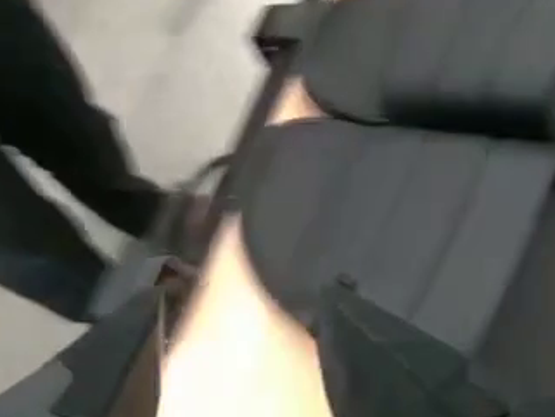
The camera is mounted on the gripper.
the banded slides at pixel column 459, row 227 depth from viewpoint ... 244 millimeters.
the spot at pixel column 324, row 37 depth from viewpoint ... 329 millimeters.
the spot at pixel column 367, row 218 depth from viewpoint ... 261 millimeters.
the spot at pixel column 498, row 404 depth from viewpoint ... 66 millimeters.
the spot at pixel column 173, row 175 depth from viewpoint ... 1316 millimeters.
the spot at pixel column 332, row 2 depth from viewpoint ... 336 millimeters.
